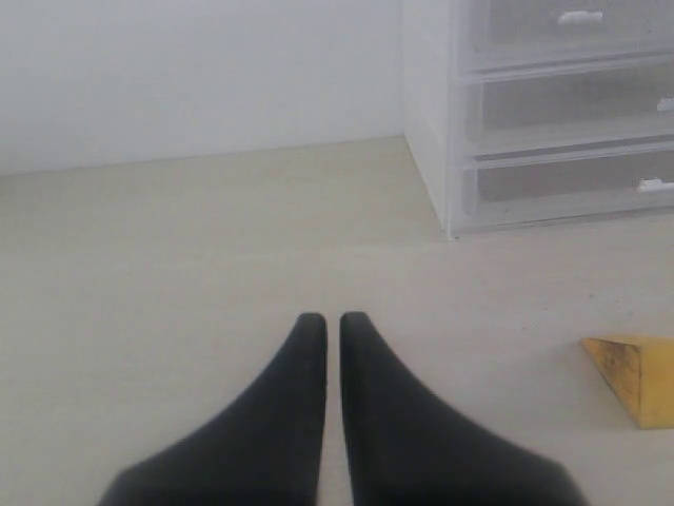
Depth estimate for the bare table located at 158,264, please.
48.4 cm, roughly.
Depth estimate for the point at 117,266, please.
48.7 cm, roughly.
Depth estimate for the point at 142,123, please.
65.3 cm, roughly.
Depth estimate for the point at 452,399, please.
32.7 cm, roughly.
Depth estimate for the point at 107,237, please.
53.3 cm, roughly.
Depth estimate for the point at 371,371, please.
8.7 cm, roughly.
